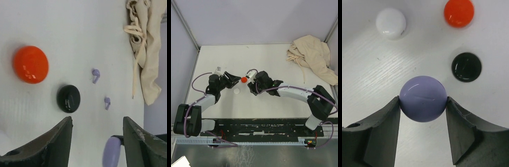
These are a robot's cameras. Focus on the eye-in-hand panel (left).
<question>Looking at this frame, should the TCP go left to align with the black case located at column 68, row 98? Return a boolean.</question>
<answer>True</answer>
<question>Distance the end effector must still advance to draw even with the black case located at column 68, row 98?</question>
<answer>Around 9.1 centimeters to go.</answer>
